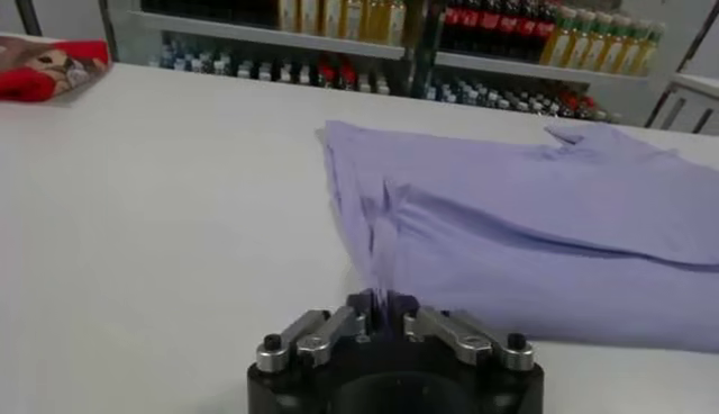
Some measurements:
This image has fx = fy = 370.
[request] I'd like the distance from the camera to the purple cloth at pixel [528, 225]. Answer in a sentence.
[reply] The purple cloth at pixel [528, 225] lies at roughly 327 millimeters from the camera.
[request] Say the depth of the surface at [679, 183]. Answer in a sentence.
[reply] The surface at [679, 183] appears at a camera distance of 454 millimeters.
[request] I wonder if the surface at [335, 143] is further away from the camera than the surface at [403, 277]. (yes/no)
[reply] yes
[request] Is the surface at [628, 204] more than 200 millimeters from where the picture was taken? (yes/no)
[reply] yes
